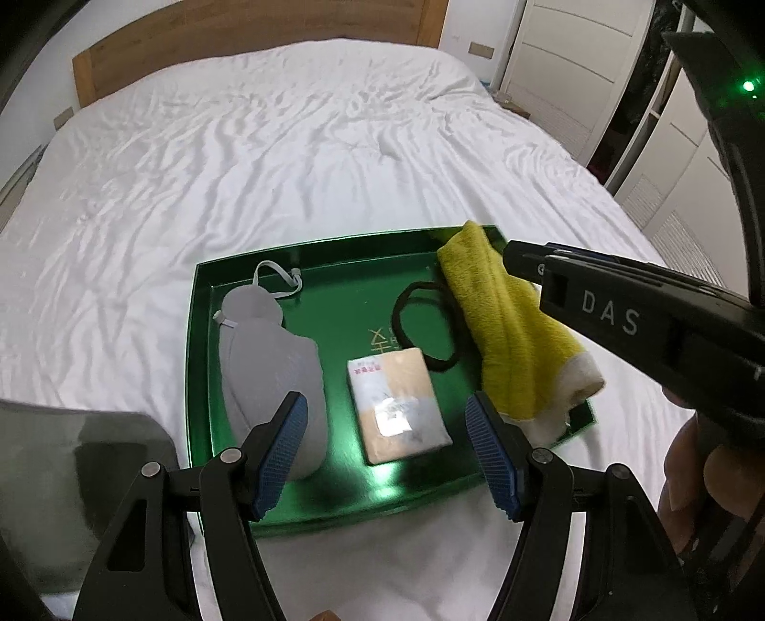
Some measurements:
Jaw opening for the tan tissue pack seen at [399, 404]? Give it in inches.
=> approx. 2.1 inches
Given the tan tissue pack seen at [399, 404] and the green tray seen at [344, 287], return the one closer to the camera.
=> the tan tissue pack
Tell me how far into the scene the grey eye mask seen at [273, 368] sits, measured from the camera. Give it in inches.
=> approx. 6.7 inches
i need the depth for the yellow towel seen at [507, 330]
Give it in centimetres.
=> approx. 20.7 centimetres
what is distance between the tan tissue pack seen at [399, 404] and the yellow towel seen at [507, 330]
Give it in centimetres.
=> approx. 9.5 centimetres
